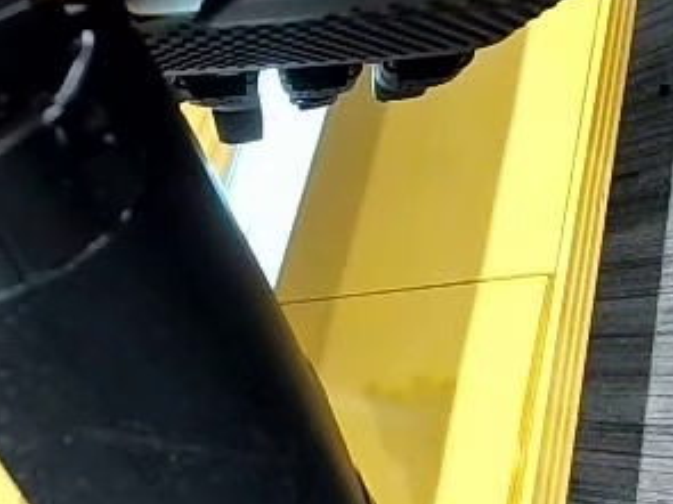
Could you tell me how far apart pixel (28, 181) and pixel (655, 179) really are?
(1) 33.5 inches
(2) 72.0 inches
1
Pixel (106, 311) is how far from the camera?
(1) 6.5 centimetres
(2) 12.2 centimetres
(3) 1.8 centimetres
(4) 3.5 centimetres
1
